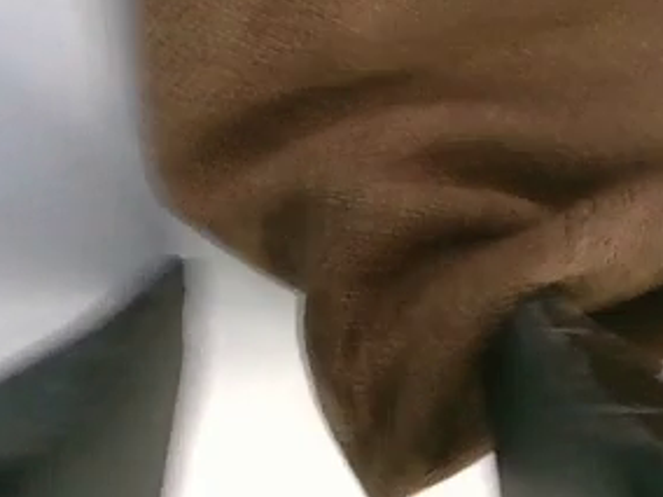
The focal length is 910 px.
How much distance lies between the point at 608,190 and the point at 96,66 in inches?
3.63

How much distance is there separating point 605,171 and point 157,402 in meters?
0.099

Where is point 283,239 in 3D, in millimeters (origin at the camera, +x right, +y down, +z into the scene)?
(-8, -2, 144)

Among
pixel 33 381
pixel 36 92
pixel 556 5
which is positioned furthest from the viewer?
pixel 556 5

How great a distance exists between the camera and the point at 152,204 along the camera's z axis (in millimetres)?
145

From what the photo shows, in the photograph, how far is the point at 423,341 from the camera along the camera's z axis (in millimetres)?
133

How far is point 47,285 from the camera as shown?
0.143 meters

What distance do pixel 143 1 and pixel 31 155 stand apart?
28mm

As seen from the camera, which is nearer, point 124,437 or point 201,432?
point 124,437

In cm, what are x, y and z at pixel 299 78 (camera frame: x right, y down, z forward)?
(-0.5, -2.7, 13.8)

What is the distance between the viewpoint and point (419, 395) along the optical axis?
0.134 m

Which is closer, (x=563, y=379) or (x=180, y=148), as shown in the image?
(x=563, y=379)

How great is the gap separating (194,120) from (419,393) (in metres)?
0.053

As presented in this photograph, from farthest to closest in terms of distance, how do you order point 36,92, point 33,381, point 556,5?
1. point 556,5
2. point 36,92
3. point 33,381

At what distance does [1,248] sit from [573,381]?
8.7cm

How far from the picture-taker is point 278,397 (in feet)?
0.572

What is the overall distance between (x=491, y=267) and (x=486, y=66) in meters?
0.038

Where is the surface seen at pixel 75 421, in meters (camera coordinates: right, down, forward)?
(-0.023, 0.015, 0.083)

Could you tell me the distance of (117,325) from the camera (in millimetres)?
111

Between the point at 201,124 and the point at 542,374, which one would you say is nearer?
the point at 542,374

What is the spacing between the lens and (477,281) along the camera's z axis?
133 mm

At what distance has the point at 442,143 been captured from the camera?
14.6 cm

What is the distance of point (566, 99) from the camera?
0.163m
